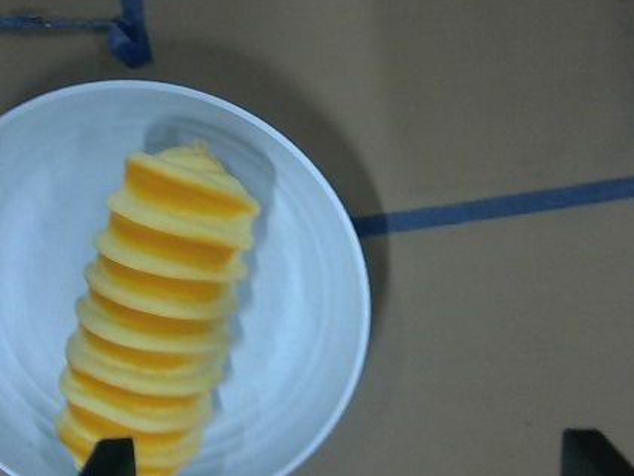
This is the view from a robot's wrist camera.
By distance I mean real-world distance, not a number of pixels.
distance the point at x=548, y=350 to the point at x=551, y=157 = 9.1 cm.
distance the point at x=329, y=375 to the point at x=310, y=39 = 14.8 cm.
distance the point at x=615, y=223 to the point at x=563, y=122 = 5.2 cm.
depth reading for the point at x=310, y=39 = 29.7 cm.
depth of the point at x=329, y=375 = 31.6 cm.
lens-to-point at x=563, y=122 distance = 30.7 cm.
